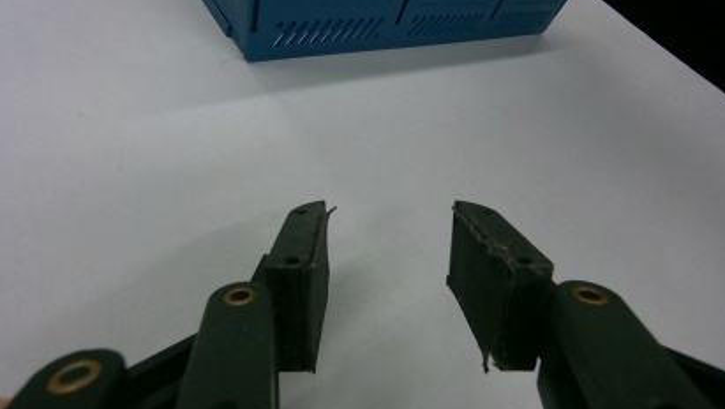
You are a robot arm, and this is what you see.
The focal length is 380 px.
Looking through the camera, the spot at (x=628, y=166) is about 23 centimeters away.
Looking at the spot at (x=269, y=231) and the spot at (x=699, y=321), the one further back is the spot at (x=699, y=321).
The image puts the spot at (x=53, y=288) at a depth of 10 centimeters.
